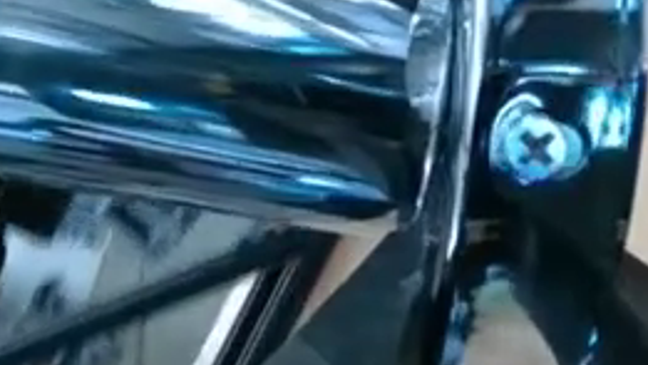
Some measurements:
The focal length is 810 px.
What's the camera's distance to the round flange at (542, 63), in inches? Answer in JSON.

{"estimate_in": 3.3}

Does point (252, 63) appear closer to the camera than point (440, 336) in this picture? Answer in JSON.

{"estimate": false}

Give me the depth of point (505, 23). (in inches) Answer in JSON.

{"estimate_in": 3.4}

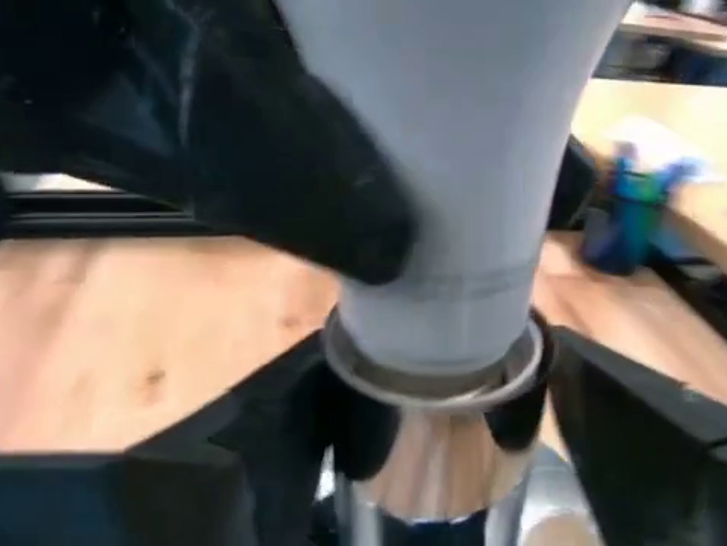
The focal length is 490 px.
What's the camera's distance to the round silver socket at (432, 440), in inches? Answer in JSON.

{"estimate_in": 3.2}

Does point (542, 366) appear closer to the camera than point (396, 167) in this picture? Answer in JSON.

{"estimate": false}

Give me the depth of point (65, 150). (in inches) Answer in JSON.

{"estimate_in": 3.0}

